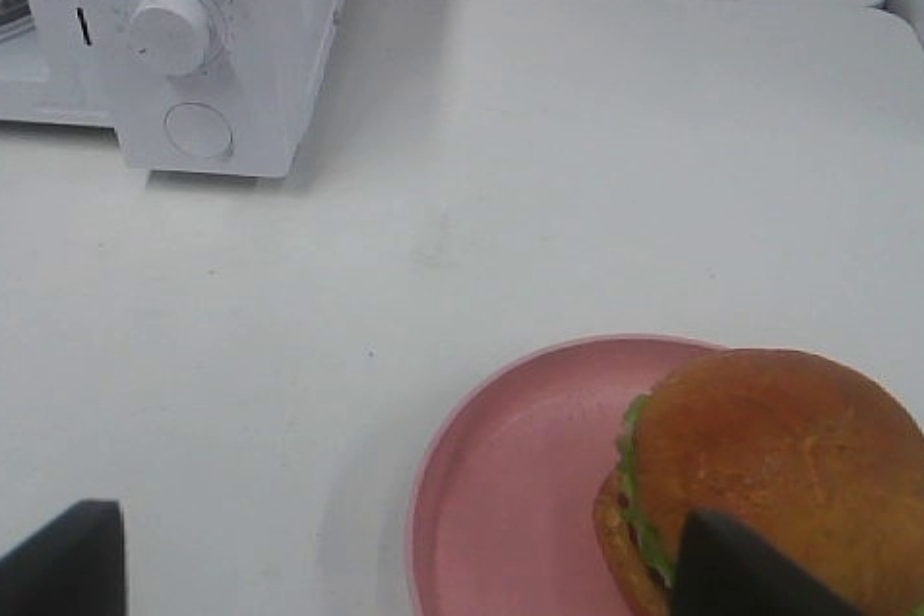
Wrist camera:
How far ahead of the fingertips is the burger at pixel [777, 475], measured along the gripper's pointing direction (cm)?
About 16 centimeters along the axis.

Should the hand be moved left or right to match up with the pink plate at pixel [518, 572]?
Looks like right.

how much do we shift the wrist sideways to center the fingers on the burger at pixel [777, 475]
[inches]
Close to 5 inches right.

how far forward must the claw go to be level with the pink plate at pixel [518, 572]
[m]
Close to 0.21 meters.

